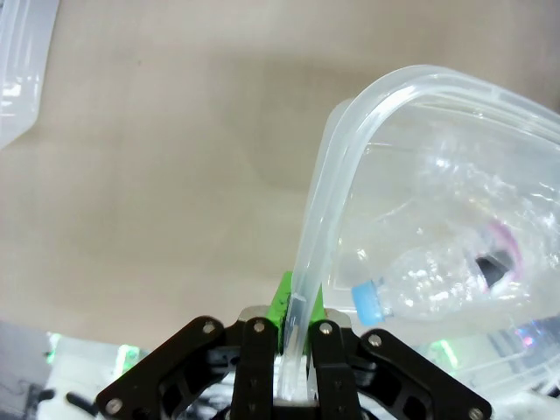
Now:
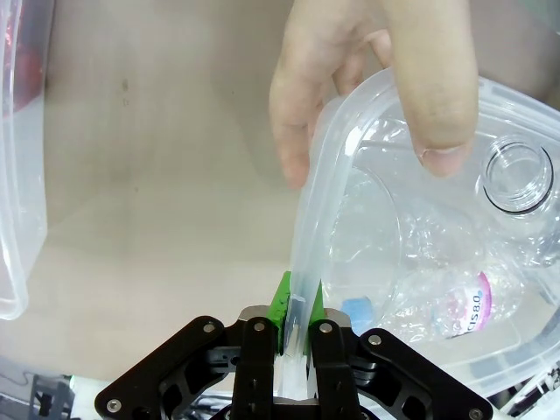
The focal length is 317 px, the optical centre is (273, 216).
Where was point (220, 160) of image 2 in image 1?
[213, 36]
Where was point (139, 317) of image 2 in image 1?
[114, 230]
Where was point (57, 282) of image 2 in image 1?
[30, 180]
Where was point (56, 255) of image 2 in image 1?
[34, 145]
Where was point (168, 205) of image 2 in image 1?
[156, 82]
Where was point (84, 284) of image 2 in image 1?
[58, 183]
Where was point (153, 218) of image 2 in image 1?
[139, 97]
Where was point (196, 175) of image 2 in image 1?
[187, 50]
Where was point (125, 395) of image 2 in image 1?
on the gripper
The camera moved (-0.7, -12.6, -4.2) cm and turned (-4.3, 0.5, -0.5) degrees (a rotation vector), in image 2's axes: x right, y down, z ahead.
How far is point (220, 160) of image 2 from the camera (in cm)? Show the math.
In image 1: (213, 36)
Lens distortion: too large to triangulate
Depth ≈ 27.1 cm
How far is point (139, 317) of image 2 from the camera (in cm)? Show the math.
In image 1: (114, 230)
Lens distortion: too large to triangulate
Depth ≈ 33.3 cm
